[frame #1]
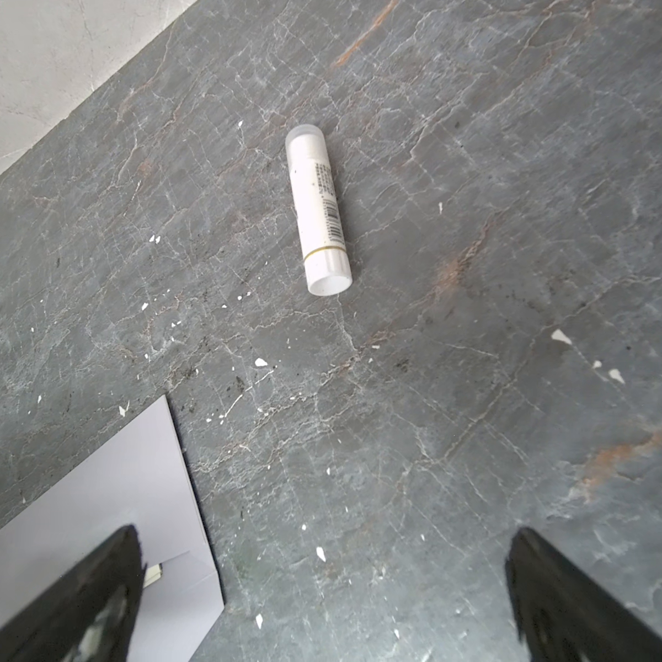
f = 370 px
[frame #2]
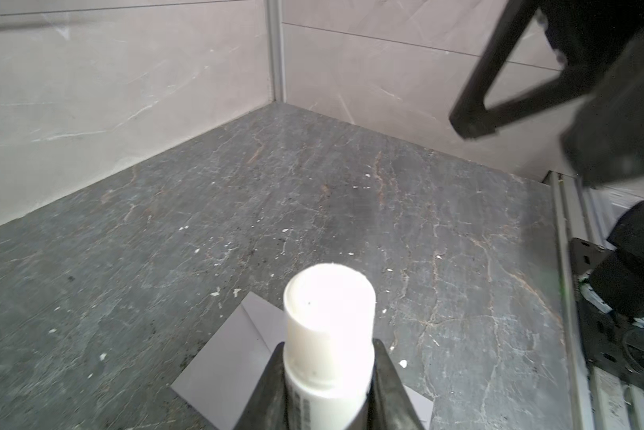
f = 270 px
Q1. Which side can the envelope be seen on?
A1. left

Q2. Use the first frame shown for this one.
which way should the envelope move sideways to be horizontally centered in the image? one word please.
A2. right

